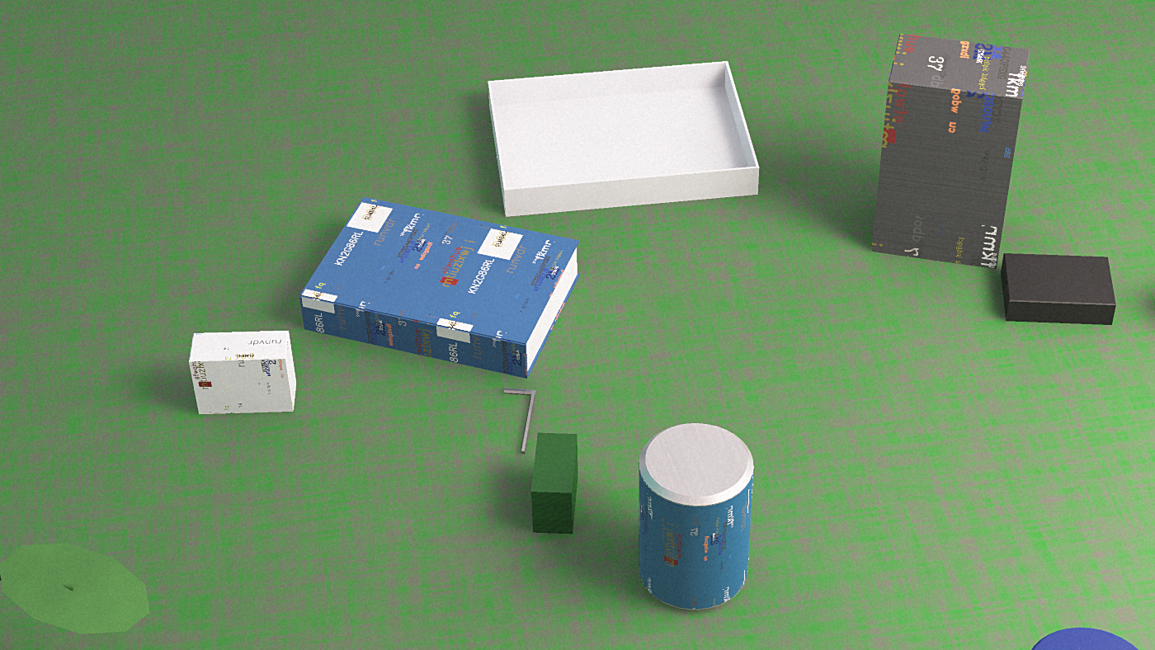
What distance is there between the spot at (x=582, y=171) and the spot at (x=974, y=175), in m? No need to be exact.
0.3 m

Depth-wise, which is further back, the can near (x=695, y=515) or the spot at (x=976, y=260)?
the spot at (x=976, y=260)

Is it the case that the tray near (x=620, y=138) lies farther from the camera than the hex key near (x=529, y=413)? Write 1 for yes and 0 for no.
1

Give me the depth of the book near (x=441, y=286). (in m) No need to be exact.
1.6 m

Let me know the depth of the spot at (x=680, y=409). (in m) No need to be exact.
1.6 m

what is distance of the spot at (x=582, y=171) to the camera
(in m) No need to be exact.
1.8 m

